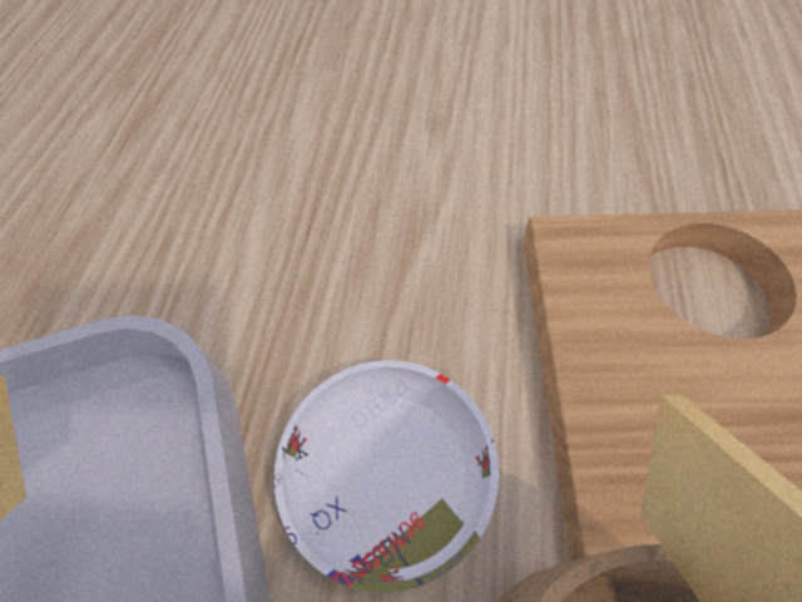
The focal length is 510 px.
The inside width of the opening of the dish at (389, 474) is 5.6 cm.
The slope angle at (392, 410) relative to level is 0°.
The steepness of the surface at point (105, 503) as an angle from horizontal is 0°.
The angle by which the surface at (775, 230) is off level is 0°.
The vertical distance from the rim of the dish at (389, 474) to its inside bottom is 1.0 cm.
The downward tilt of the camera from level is 59°.
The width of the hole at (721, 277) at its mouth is 4.4 cm.
